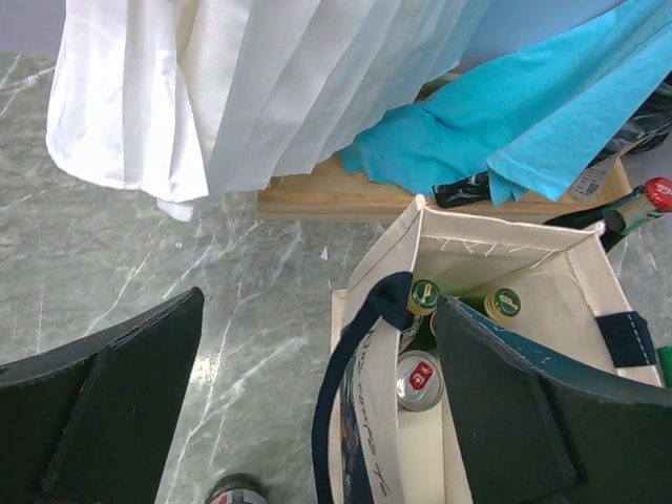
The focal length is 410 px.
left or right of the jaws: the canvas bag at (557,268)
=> right
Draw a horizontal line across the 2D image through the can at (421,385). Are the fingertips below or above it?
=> above
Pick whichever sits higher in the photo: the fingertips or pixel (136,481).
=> the fingertips
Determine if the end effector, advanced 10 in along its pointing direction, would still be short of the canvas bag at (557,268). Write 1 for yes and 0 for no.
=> 0
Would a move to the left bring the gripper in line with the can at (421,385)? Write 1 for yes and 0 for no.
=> 0
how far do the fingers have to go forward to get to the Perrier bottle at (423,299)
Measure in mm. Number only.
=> 100
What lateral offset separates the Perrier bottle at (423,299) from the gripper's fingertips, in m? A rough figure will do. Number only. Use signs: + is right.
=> 0.08
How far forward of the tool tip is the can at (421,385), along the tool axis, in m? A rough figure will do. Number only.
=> 0.06
